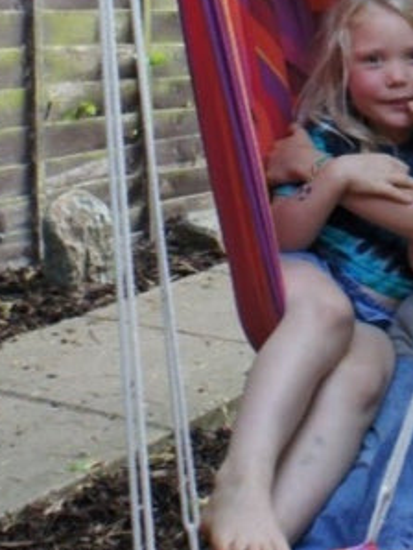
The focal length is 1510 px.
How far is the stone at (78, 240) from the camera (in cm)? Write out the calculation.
Edges: (76, 188), (76, 292)
True span ~ 29.5 cm
Span in the image = 292 - 188 = 104 px
Depth = focal length * true span / span in the image = 1510 * 29.5 / 104 = 428.3 cm
